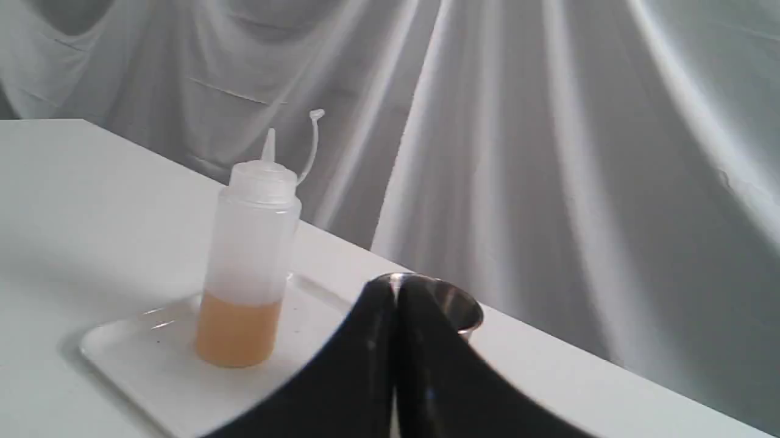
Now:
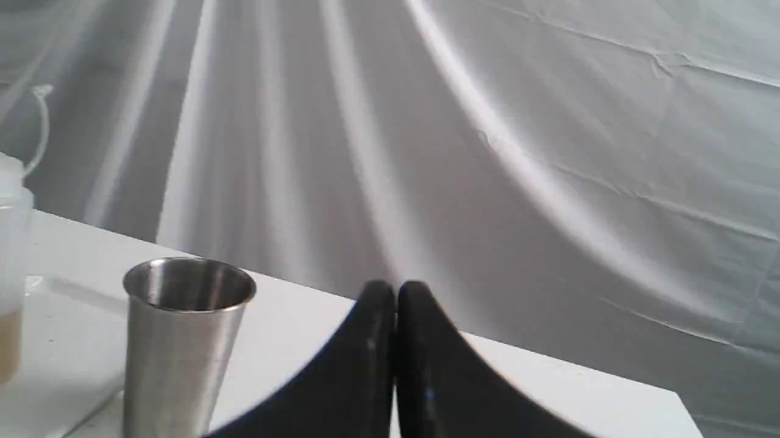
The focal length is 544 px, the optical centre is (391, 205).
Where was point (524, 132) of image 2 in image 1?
[776, 173]
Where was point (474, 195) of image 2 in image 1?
[705, 238]
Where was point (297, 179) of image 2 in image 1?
[506, 204]
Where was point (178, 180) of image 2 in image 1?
[394, 196]
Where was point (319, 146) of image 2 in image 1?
[532, 173]
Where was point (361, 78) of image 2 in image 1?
[583, 106]
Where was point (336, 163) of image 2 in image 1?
[547, 192]
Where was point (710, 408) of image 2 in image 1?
out of view
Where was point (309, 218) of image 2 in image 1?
[513, 244]
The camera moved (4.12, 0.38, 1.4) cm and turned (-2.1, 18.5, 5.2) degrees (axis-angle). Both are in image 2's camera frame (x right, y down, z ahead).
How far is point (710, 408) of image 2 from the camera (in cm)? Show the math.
Same point in image 1: out of view, so can't triangulate
Depth by eye ≈ 91.0 cm
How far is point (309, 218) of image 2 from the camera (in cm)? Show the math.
Same point in image 1: (513, 244)
Lens distortion: small
With the camera's turn undone = (513, 244) rotated by (2.1, -18.5, -5.2) degrees = (337, 220)
Parallax in x = 337 - 309 = 28 px
Pixels from centre = 337 - 391 = -54 px
Depth = (focal length * move right - pixels from centre * move ahead) / parallax = (544 * 4.12 - (-54) * 1.4) / 28 = (2241.28 - (-75.6)) / 28 = 2316.88 / 28 = 82.7 cm
